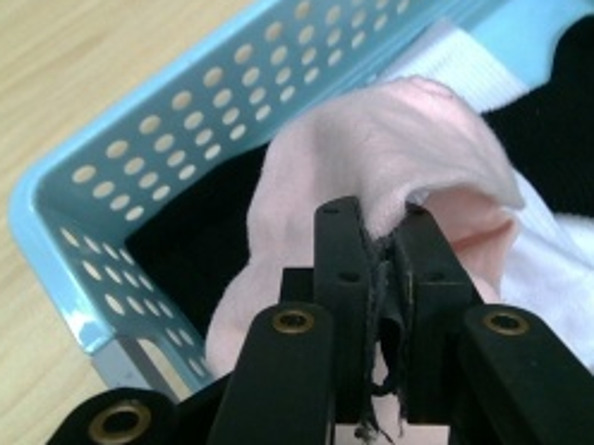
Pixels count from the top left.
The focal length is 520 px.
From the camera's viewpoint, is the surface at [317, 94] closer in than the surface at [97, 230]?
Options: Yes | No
No
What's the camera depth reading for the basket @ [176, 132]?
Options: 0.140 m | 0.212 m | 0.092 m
0.212 m
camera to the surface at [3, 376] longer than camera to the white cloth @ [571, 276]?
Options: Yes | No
Yes
